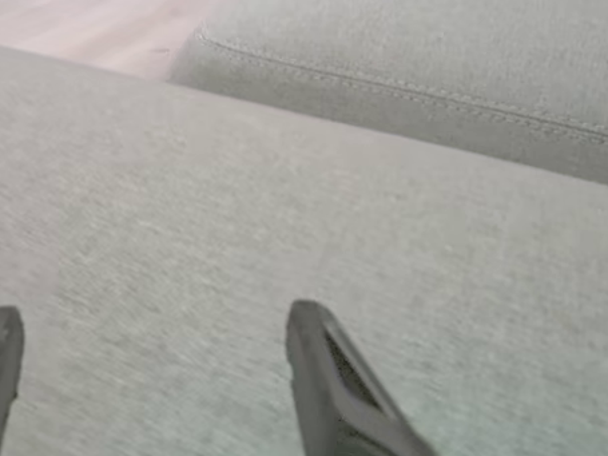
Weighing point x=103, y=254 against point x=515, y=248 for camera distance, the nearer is point x=103, y=254.
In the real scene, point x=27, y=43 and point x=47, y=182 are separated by 1302 millimetres, point to point.
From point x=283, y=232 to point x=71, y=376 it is 81 millimetres.
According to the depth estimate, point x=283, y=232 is 194 millimetres from the camera.
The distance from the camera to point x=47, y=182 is 197 millimetres.
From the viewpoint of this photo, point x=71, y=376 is 132 millimetres away.
